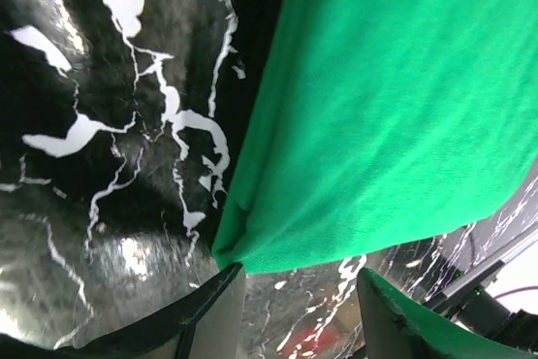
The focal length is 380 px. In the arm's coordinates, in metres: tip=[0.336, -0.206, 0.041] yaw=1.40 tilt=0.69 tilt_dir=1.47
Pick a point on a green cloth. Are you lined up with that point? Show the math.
Green cloth: at (408, 106)
Spot straight below the gripper: (298, 271)
Offset right in the picture ≈ 0.040 m
Offset up in the picture ≈ 0.061 m
Picture right, in the arm's axes = (cos(yaw), sin(yaw)) = (cos(1.40), sin(1.40)) = (0.170, 0.985)
Picture up, in the arm's axes = (-sin(yaw), cos(yaw)) = (-0.985, 0.170)
Move = offset right × picture right + offset up × picture up = 0.040 × (0.170, 0.985) + 0.061 × (-0.985, 0.170) = (-0.053, 0.050) m
Goal = tip + move = (0.336, -0.206) + (-0.053, 0.050) = (0.283, -0.156) m
Length of the move = √((-0.053)² + 0.050²) = 0.073 m
Lined up (within 0.02 m)? 0.073 ≥ 0.02, so no
